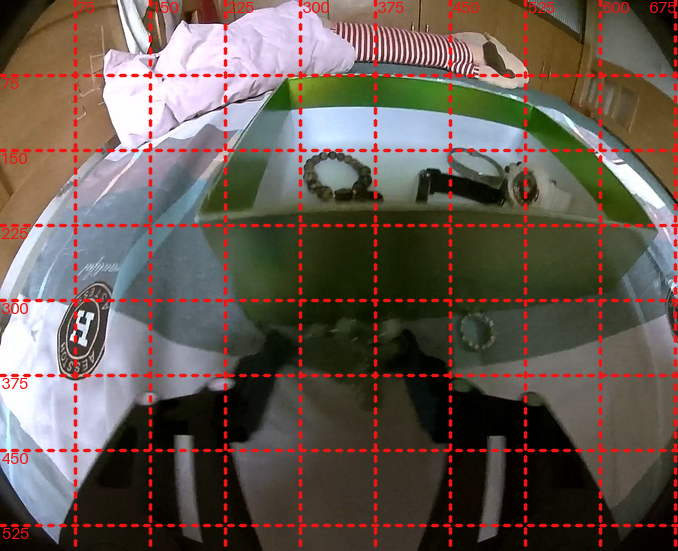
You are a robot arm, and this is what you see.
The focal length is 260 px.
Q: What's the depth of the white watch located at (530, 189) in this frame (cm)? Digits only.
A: 15.3
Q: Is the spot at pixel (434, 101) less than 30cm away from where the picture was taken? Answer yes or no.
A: Yes.
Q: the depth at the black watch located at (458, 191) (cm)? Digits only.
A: 17.4
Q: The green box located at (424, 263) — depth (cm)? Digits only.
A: 8.8
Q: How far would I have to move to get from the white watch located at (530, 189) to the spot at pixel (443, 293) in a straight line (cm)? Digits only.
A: 13.3
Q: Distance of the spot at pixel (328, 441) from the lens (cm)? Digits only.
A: 9.0
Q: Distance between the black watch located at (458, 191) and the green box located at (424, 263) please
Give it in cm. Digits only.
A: 11.8
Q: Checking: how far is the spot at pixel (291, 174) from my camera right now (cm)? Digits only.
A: 19.7
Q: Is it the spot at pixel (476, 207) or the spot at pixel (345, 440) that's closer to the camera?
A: spot at pixel (476, 207)
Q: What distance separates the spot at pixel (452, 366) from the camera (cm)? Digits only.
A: 10.9
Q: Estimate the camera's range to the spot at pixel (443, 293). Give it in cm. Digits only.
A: 10.5
